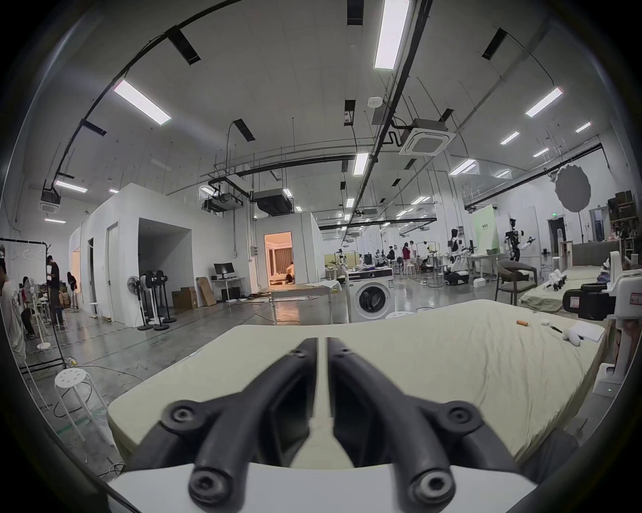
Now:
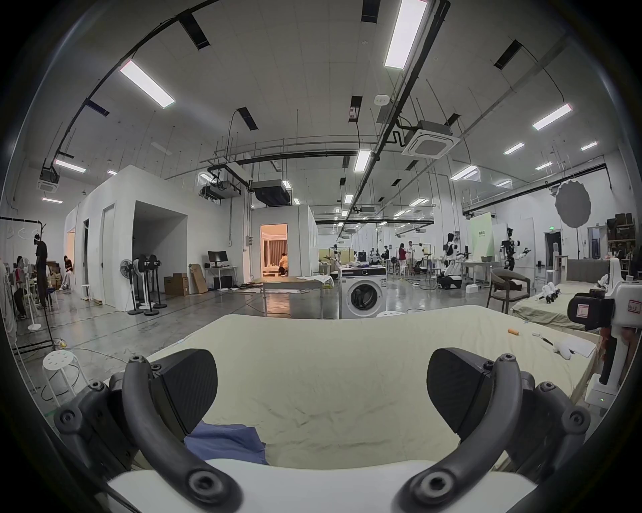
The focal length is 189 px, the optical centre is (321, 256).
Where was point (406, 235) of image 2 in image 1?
[410, 234]
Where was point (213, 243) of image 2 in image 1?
[218, 256]
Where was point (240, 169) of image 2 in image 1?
[240, 180]
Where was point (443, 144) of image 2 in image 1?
[439, 141]
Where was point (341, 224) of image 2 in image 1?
[345, 228]
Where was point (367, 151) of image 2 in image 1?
[365, 154]
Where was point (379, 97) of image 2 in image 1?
[372, 99]
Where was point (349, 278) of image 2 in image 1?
[356, 282]
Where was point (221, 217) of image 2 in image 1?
[224, 229]
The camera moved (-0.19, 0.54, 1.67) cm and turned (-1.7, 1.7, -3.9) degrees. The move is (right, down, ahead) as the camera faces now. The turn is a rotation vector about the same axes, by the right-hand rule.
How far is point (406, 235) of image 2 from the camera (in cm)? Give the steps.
Same point in image 1: (410, 234)
Lens distortion: too large to triangulate
Depth by eye ~ 882.5 cm
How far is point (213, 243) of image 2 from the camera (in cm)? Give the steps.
Same point in image 1: (218, 256)
Lens distortion: too large to triangulate
Depth by eye ~ 592.9 cm
